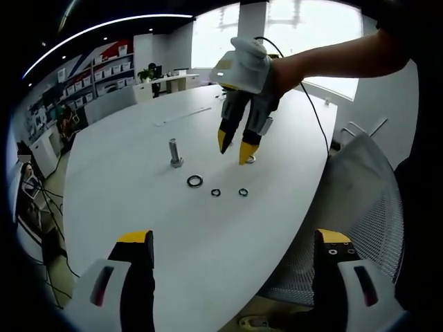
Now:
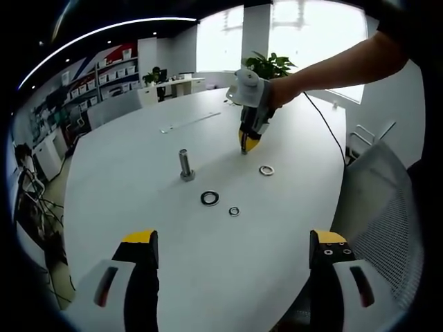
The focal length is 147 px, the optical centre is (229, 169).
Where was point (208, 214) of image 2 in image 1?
[193, 197]
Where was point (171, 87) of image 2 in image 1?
[166, 83]
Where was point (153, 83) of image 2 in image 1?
[148, 79]
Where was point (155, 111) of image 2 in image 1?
[149, 106]
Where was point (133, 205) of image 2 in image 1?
[127, 190]
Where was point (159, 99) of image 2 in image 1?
[154, 95]
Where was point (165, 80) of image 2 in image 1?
[160, 76]
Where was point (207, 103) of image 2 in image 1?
[200, 98]
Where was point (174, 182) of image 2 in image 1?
[164, 169]
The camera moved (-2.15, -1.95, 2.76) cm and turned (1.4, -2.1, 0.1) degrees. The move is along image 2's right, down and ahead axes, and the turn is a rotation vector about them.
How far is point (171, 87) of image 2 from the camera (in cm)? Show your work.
Match in image 1: (166, 83)
Lens distortion: too large to triangulate
Estimated depth ≈ 239.5 cm
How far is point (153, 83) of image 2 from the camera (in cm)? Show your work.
Match in image 1: (148, 79)
Lens distortion: too large to triangulate
Estimated depth ≈ 199.8 cm
